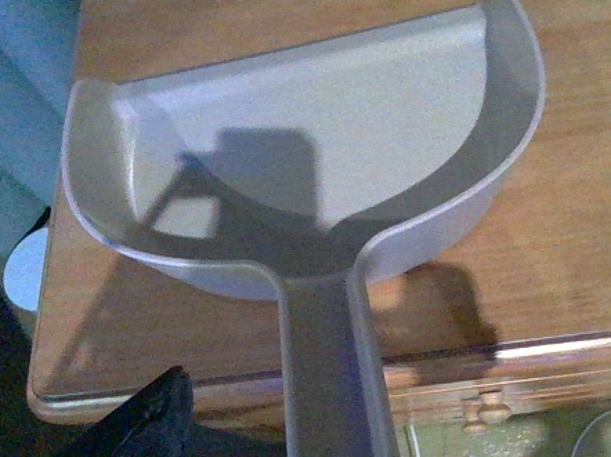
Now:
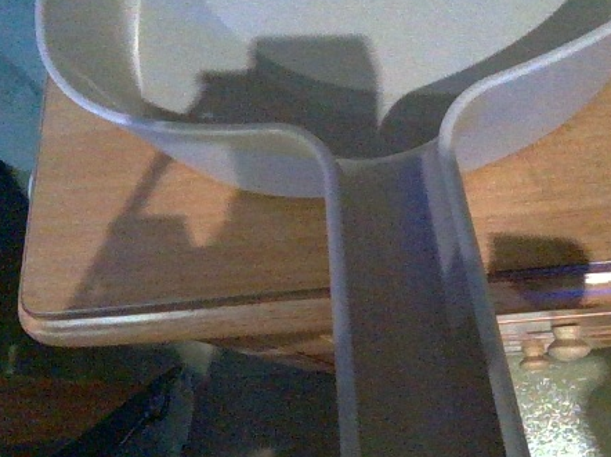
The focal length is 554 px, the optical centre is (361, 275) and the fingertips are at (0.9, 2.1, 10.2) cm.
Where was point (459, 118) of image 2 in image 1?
[365, 258]
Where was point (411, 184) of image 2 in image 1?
[337, 296]
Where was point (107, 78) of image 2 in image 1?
[110, 209]
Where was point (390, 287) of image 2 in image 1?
[323, 368]
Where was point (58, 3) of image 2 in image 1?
[77, 151]
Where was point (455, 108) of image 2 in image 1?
[365, 250]
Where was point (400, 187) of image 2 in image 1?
[329, 298]
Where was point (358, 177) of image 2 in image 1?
[299, 291]
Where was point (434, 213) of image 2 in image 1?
[353, 317]
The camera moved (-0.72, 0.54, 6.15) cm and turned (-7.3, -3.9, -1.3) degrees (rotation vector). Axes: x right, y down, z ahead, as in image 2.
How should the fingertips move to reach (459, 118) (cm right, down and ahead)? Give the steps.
In image 1: (365, 258)
Lens distortion: small
Corrected for the turn = (365, 258) rotated by (7.3, 3.9, 1.3) degrees = (404, 187)
Parallax in y = 187 − 118 = 69 px
Pixels from centre = 187 − 275 = -88 px
Depth = (focal length × move down − pixels from centre × move ahead) / parallax = (554 × 0.54 − (-88) × 6.15) / 69 = (299.16 − (-541.2)) / 69 = 840.36 / 69 = 12.2 cm
Right of the camera = (x − centre x) × depth / focal length = (459 − 361) × 12.2 / 554 = 2.2 cm
Down from the camera = (y − centre y) × depth / focal length = (118 − 275) × 12.2 / 554 = -3.5 cm
From the fingertips = (right, down, depth) − fingertips = (2.2, -3.5, 12.2) − (0.9, 2.1, 10.2) = (1.3, -5.6, 2.0) cm
Between the fingers? no
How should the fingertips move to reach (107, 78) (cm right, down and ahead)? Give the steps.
In image 1: (110, 209)
Lens distortion: small
Corrected for the turn = (110, 209) rotated by (7.3, 3.9, 1.3) degrees = (151, 134)
Parallax in y = 134 − 78 = 56 px
Pixels from centre = 134 − 275 = -141 px
Depth = (focal length × move down − pixels from centre × move ahead) / parallax = (554 × 0.54 − (-141) × 6.15) / 56 = (299.16 − (-867.15)) / 56 = 1166.31 / 56 = 20.8 cm
Right of the camera = (x − centre x) × depth / focal length = (107 − 361) × 20.8 / 554 = -9.5 cm
Down from the camera = (y − centre y) × depth / focal length = (78 − 275) × 20.8 / 554 = -7.4 cm
From the fingertips = (right, down, depth) − fingertips = (-9.5, -7.4, 20.8) − (0.9, 2.1, 10.2) = (-10.4, -9.5, 10.6) cm
Between the fingers? no
